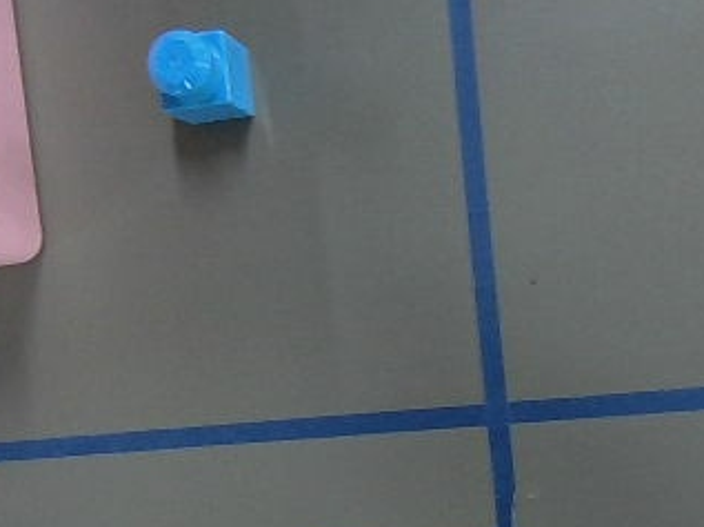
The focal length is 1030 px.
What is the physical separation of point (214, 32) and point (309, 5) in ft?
0.17

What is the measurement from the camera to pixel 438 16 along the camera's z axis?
0.46 metres

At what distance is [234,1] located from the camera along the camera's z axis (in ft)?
1.57

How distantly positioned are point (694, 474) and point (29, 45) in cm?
36.4

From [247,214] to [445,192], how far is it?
0.09 m

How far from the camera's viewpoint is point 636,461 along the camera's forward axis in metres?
0.45

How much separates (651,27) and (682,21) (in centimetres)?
1.3

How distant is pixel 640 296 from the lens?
0.45m

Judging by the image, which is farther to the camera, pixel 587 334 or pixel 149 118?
pixel 149 118

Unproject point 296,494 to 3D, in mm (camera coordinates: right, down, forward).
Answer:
(-26, 107, 471)

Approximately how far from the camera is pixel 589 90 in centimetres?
45.1

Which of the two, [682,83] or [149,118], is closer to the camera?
[682,83]

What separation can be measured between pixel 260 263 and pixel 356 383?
7.1cm

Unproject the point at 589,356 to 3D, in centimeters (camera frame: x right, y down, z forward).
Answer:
(10.4, 4.1, 44.9)

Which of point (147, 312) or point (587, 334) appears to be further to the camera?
point (147, 312)

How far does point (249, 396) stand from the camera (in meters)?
0.48

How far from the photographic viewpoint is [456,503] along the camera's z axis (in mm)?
458

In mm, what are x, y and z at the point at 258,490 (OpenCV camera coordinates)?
(-44, 106, 474)

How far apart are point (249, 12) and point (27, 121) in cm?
11.9

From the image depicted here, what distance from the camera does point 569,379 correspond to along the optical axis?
450mm

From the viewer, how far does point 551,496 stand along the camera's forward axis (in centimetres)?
45.1
